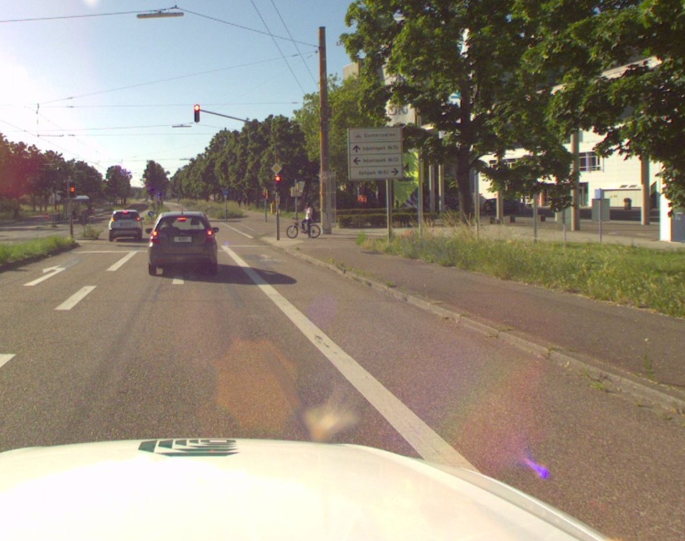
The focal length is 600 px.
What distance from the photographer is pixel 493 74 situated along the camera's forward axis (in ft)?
76.2

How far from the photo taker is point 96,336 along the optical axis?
22.4 ft

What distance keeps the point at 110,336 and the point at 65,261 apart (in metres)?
11.4

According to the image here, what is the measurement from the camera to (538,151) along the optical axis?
79.5 feet

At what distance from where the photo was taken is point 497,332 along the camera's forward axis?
8.00m

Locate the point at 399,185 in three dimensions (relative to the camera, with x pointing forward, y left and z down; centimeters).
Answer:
(6549, -530, -878)

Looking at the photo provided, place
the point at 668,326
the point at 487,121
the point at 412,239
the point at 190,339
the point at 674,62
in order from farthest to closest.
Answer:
the point at 487,121 > the point at 412,239 > the point at 674,62 > the point at 668,326 > the point at 190,339

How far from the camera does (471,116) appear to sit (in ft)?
74.5

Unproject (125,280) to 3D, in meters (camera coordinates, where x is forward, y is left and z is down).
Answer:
(12.43, 4.72, 0.27)

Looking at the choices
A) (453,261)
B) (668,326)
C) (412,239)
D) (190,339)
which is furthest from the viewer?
(412,239)

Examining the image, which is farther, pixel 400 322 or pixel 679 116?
pixel 679 116

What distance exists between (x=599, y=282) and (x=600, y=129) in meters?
2.49

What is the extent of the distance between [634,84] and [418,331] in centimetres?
473

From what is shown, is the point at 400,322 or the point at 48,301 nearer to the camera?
the point at 400,322

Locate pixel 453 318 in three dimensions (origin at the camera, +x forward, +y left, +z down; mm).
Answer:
(9133, -1410, 631)

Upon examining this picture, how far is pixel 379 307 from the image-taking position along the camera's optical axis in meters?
9.79

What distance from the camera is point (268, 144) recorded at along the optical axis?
75.3 metres

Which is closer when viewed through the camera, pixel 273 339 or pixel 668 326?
pixel 273 339

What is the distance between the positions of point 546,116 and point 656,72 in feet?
5.41

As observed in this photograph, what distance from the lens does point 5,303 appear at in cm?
893

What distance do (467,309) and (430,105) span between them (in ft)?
49.6

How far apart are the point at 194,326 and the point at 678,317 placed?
242 inches

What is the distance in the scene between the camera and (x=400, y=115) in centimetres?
2708
